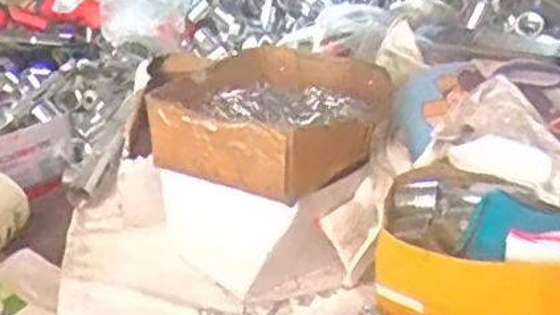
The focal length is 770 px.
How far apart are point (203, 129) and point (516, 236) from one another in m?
0.243

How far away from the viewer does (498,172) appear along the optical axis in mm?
559

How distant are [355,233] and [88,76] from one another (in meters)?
0.478

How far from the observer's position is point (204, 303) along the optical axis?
2.023 feet

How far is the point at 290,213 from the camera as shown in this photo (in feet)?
1.909

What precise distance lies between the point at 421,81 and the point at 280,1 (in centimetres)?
29.7

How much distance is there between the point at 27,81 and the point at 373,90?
49.4 cm

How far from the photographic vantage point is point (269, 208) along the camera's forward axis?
23.66 inches

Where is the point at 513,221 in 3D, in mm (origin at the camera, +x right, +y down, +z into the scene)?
(153, 42, 515)

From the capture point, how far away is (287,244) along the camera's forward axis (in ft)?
2.051

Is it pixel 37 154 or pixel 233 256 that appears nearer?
pixel 233 256

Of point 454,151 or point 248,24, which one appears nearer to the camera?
point 454,151

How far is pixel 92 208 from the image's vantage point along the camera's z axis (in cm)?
76.9

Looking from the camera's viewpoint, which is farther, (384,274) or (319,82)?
(319,82)

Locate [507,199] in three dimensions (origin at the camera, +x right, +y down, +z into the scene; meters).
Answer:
(0.151, 0.028, 0.519)

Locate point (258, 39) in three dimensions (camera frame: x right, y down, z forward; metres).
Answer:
(-0.026, -0.145, 0.942)

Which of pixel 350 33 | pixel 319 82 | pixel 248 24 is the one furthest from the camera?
pixel 248 24

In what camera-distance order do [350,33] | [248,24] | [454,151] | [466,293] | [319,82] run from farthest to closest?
[248,24]
[350,33]
[319,82]
[454,151]
[466,293]

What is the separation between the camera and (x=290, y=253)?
0.636 meters

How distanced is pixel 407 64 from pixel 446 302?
1.077 ft

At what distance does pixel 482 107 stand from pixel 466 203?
7.7 cm

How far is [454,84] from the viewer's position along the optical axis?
728mm

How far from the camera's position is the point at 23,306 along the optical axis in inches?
25.09
